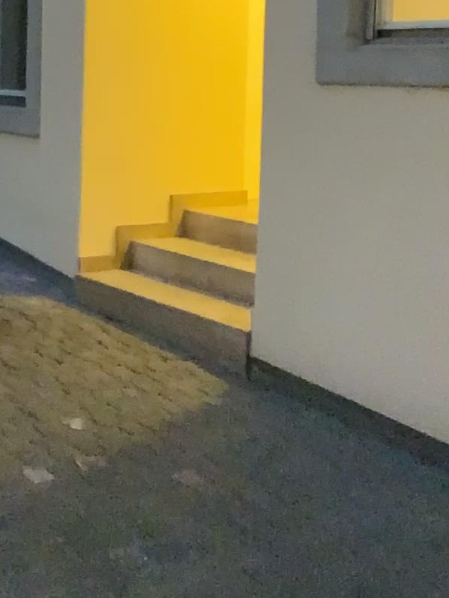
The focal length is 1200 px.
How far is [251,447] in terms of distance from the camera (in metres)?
3.86

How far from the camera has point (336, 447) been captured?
12.8ft

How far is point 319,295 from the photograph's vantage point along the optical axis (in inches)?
168

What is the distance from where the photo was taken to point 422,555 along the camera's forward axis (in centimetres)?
326

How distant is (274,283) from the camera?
14.8 ft

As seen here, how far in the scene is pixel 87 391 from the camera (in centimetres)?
424

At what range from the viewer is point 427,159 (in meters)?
3.81

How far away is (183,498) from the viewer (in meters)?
3.43

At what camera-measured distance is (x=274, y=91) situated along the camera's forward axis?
14.0ft
